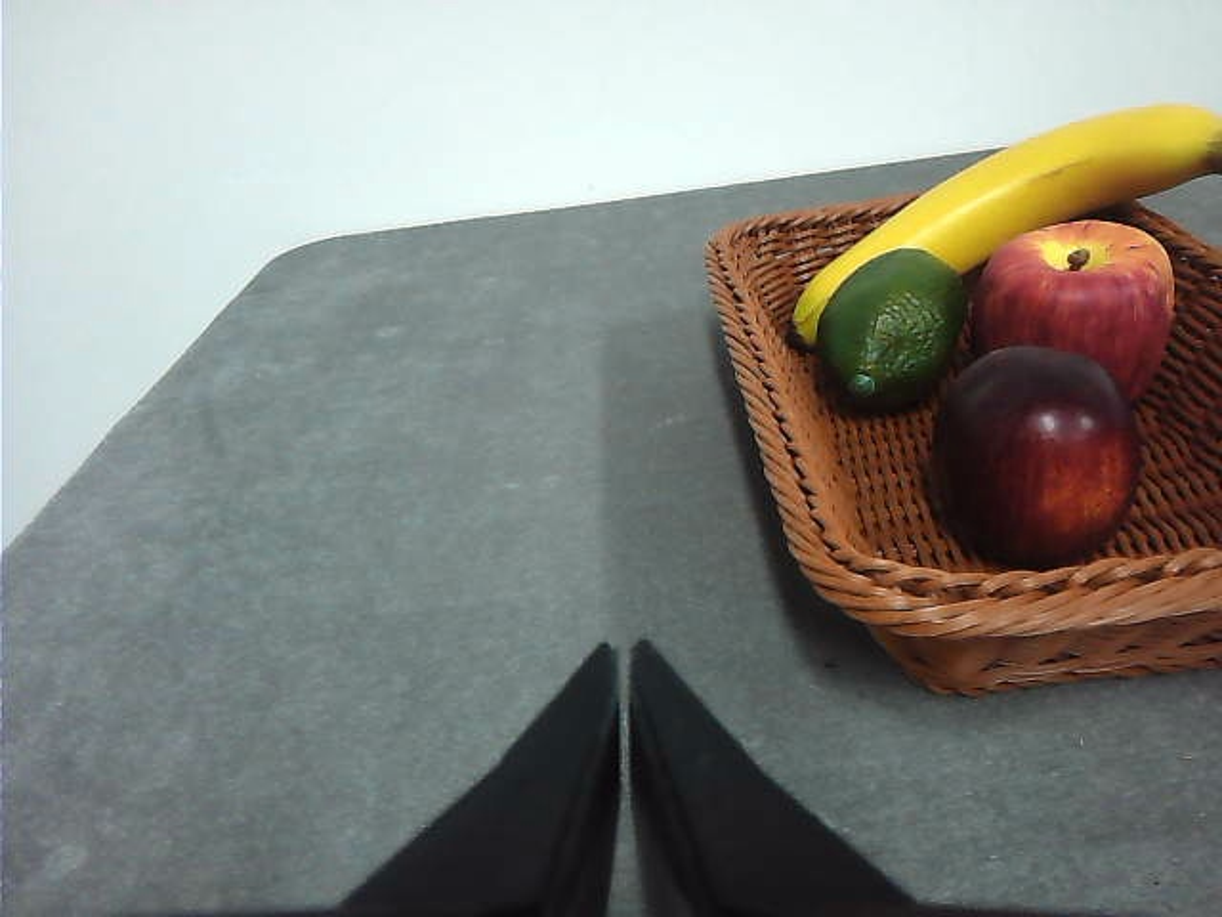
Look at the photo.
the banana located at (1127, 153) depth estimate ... 0.362 meters
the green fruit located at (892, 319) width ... 0.069 meters
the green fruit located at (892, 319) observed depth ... 0.341 meters
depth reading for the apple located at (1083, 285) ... 0.306 meters
